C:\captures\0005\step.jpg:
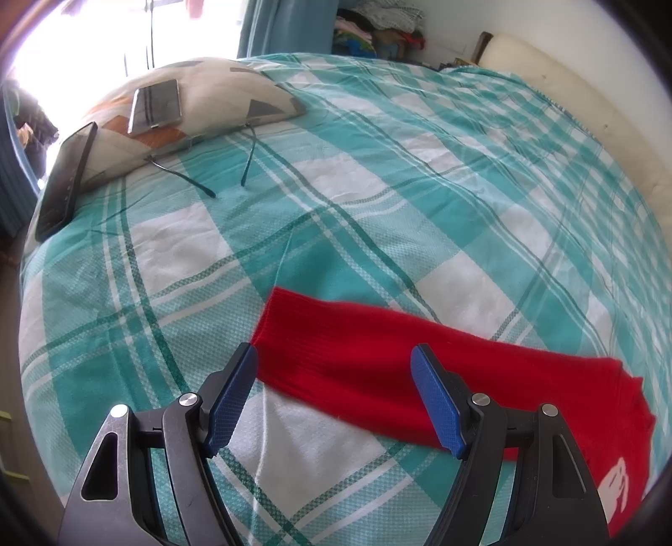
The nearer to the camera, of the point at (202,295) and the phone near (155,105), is the point at (202,295).
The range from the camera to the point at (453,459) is 5.0 in.
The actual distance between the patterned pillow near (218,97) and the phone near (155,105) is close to 3.8 in.
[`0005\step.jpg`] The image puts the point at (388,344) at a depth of 6.4 in.
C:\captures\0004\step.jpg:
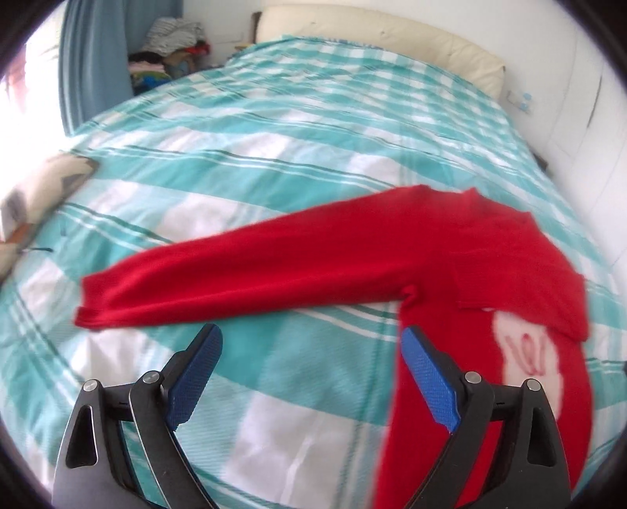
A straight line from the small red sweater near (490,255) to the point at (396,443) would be 9.3 in long.
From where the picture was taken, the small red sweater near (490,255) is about 9.3 in away.
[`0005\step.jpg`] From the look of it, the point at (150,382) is 4.7 in from the camera.
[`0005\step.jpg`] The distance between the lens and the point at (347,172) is 10.3 in.
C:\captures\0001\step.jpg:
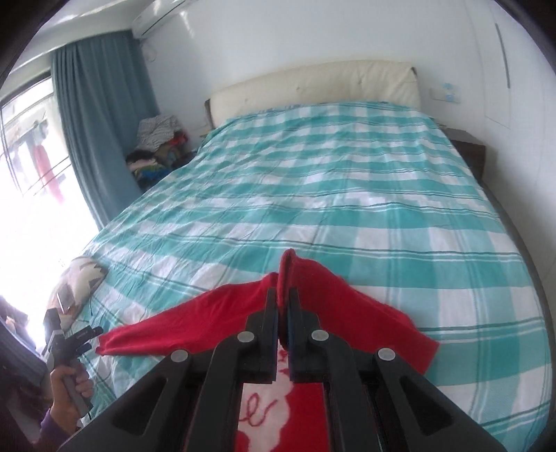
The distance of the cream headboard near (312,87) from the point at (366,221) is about 46.3 in.
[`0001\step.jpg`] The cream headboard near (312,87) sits 45.7 in from the camera.
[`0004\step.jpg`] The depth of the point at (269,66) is 36.1 in.
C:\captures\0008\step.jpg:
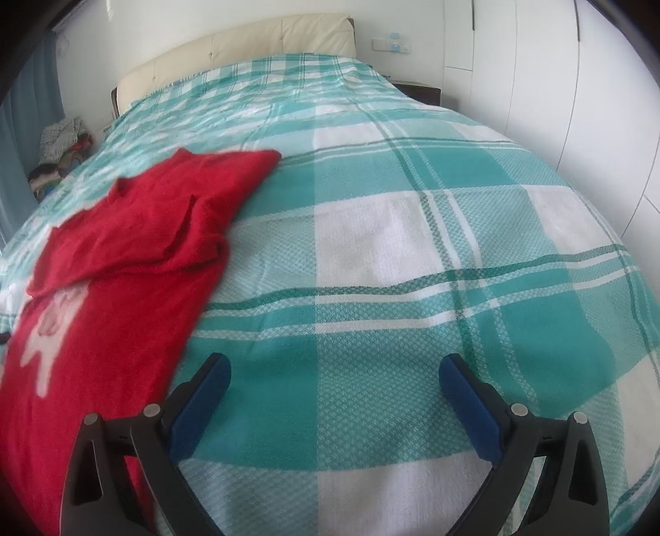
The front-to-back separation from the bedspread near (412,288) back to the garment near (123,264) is 1.0 in.
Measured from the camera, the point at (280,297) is 5.4 in away.
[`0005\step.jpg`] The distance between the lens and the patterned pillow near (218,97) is 10.8 in.
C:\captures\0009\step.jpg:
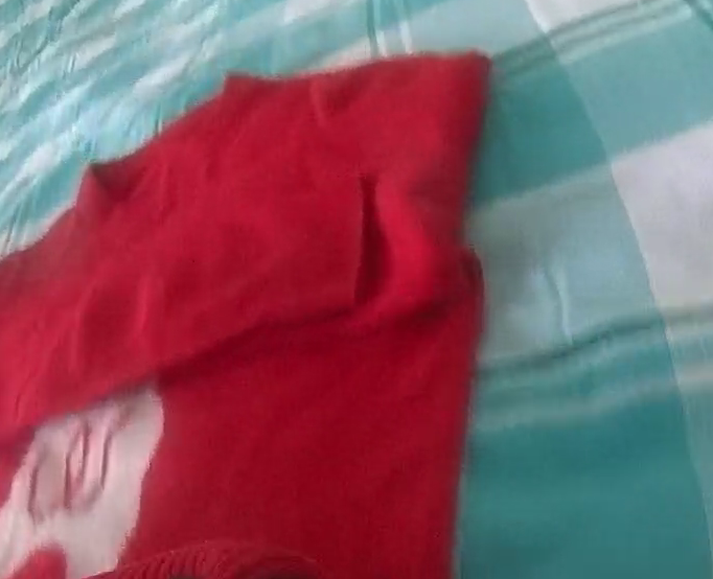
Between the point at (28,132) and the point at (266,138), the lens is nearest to the point at (266,138).
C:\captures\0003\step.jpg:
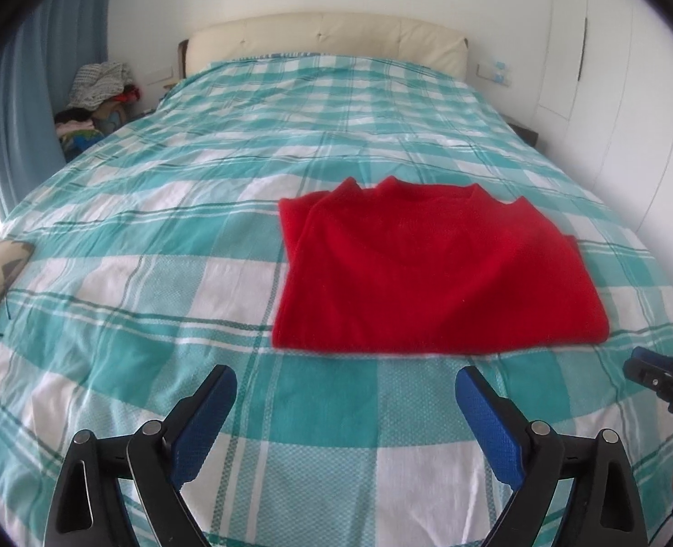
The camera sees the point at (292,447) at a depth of 6.2 in.
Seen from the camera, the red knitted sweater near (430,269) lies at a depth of 9.5 in.
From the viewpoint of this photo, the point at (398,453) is 6.0 in away.
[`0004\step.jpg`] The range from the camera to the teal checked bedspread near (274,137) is 14.0 in.
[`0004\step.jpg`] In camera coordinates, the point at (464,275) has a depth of 8.6 in.
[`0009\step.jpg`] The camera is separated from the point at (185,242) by 13.1 in.
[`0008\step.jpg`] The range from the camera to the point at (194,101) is 34.5 in.
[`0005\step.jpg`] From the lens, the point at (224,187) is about 8.8 in away.
